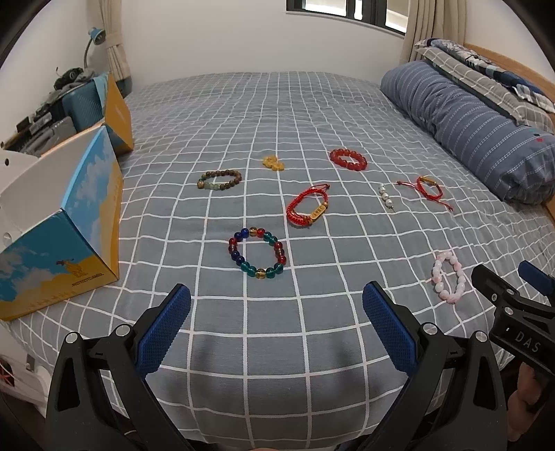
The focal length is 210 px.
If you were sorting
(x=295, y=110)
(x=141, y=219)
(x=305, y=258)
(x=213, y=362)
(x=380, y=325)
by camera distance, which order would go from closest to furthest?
(x=380, y=325) < (x=213, y=362) < (x=305, y=258) < (x=141, y=219) < (x=295, y=110)

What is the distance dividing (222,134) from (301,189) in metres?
0.281

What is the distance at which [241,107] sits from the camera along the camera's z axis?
63.5 centimetres

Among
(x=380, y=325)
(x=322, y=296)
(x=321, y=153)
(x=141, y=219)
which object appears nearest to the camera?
(x=380, y=325)

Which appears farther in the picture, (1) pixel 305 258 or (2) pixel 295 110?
(2) pixel 295 110

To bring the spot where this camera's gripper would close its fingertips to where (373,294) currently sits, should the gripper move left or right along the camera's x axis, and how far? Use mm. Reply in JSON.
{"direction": "right", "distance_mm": 50}

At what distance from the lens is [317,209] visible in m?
0.266

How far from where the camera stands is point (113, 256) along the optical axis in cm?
20.2

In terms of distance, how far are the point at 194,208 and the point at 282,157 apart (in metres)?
0.190

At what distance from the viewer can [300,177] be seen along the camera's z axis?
1.067 feet

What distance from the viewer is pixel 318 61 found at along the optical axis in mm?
897

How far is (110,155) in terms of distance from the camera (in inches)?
10.15

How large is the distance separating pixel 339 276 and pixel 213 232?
152mm

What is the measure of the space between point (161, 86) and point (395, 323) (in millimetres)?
1335

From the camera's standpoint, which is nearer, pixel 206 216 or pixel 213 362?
pixel 213 362

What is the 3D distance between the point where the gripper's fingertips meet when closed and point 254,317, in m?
0.066

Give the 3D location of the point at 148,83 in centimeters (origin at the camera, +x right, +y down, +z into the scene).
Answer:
(-78.6, -89.6, 91.6)

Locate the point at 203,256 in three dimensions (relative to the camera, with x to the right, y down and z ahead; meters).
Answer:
(-0.080, 0.032, 0.224)

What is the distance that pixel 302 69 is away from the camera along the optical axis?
937mm

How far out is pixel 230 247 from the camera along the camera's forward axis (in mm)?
231

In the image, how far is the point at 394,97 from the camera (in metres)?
0.757

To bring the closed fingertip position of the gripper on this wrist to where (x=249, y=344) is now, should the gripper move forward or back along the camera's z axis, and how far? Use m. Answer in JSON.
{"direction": "forward", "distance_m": 0.028}

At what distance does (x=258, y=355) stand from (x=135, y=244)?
0.202m

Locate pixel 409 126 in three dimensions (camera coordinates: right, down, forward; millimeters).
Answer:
(508, -386, 625)

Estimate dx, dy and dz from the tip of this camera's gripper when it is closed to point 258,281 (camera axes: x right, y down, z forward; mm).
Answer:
(-17, 18, 75)

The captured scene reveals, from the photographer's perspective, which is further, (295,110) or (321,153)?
(295,110)

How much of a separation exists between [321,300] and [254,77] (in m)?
1.093
